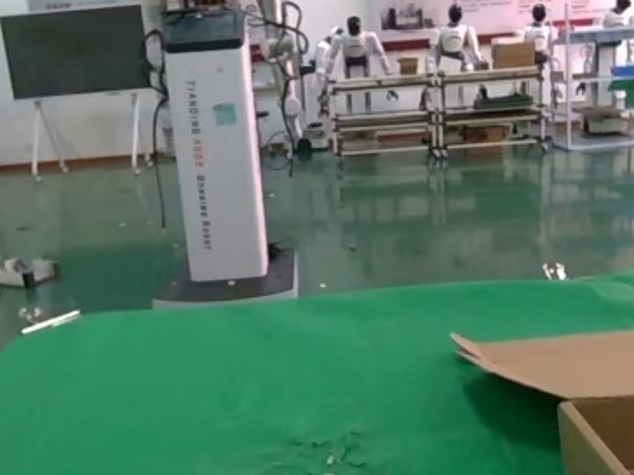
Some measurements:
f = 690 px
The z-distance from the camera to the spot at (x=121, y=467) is 535 millimeters.
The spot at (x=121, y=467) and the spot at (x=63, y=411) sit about 125 millimeters from each other.
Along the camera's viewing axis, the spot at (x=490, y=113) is 5899 millimeters out.
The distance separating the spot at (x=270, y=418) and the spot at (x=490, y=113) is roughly 5647 millimeters.
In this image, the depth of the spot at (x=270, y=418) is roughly 595 millimeters.
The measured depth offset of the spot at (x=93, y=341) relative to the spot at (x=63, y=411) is 142 millimeters.
